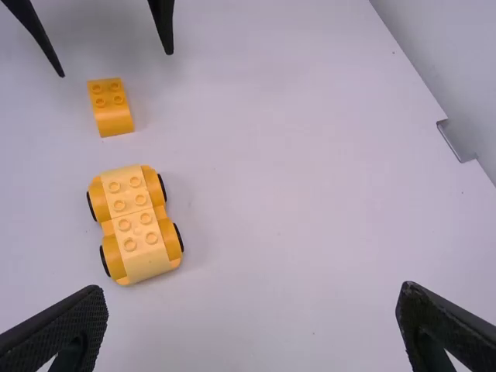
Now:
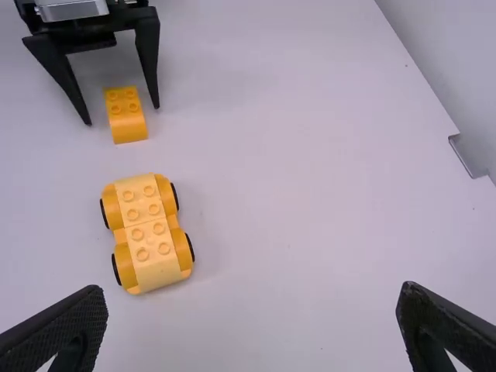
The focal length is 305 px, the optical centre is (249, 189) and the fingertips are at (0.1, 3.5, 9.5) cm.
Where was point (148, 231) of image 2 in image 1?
[135, 221]
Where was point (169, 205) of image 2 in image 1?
[156, 196]
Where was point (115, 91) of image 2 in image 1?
[99, 84]
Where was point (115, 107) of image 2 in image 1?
[99, 100]
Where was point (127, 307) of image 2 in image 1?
[119, 299]
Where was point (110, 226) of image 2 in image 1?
[97, 218]
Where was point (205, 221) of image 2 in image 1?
[194, 211]
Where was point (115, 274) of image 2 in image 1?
[104, 266]
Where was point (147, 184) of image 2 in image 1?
[133, 175]
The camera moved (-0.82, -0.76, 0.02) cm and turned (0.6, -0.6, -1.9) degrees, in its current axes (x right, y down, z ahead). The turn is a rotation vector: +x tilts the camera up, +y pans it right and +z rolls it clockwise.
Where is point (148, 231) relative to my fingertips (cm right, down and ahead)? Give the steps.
Match in image 1: (135, 221)
Lens distortion: small
With the camera's turn undone = (135, 221) rotated by (-0.6, 0.6, 1.9) degrees = (137, 220)
Disparity in x = 137 - 148 = -11 px
Pixels from centre = 137 - 249 = -112 px
Depth = (focal length * move right - pixels from centre * move ahead) / disparity = (305 * (-0.82) - (-112) * 0.02) / (-11) = (-250.1 - (-2.24)) / (-11) = -247.86 / (-11) = 22.5 cm
Right of the camera = (x - centre x) * depth / focal length = (148 - 249) * 22.5 / 305 = -7.5 cm
Down from the camera = (y - centre y) * depth / focal length = (231 - 189) * 22.5 / 305 = 3.1 cm
Offset = (right, down, depth) - fingertips = (-7.5, 3.1, 22.5) - (0.1, 3.5, 9.5) = (-7.6, -0.4, 13.0) cm
Is that point where the fingertips would close? no
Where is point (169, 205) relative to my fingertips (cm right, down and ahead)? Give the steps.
Match in image 1: (156, 196)
Lens distortion: small
With the camera's turn undone = (156, 196) rotated by (-0.6, 0.6, 1.9) degrees = (159, 196)
Disparity in x = 159 - 169 = -10 px
Pixels from centre = 159 - 249 = -90 px
Depth = (focal length * move right - pixels from centre * move ahead) / disparity = (305 * (-0.82) - (-90) * 0.02) / (-10) = (-250.1 - (-1.8)) / (-10) = -248.3 / (-10) = 24.8 cm
Right of the camera = (x - centre x) * depth / focal length = (169 - 249) * 24.8 / 305 = -6.5 cm
Down from the camera = (y - centre y) * depth / focal length = (205 - 189) * 24.8 / 305 = 1.3 cm
Offset = (right, down, depth) - fingertips = (-6.5, 1.3, 24.8) - (0.1, 3.5, 9.5) = (-6.6, -2.2, 15.3) cm
Is that point where the fingertips would close? no
